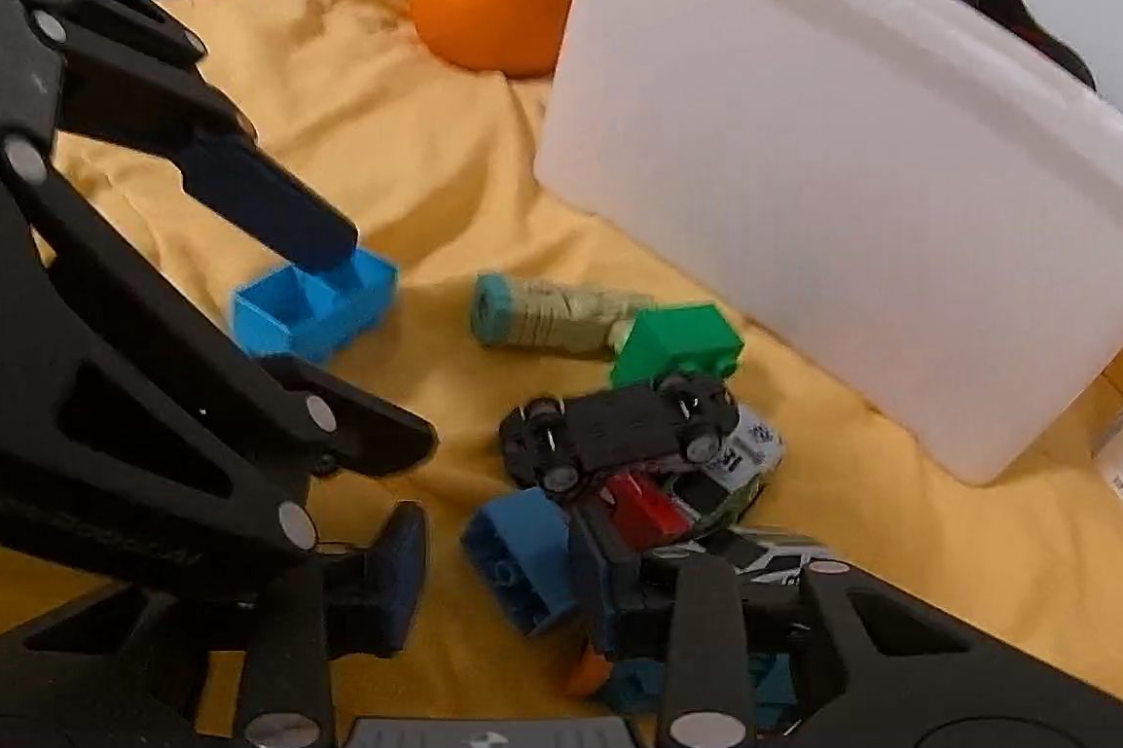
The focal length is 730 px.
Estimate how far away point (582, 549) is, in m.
0.12
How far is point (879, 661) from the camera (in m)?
0.06
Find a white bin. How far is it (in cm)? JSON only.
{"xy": [797, 120], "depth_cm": 21.6}
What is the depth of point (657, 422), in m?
0.19
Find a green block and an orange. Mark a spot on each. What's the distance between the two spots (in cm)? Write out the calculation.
Green block: pixel (672, 339), depth ≈ 20.7 cm
Orange: pixel (489, 6), depth ≈ 34.1 cm
Gap in the image plane ≈ 17.9 cm
Depth gap = 34.1 - 20.7 = 13.4 cm
Distance = √(gap in the image plane² + depth gap²) = √(17.9² + 13.4²) = 22.4 cm
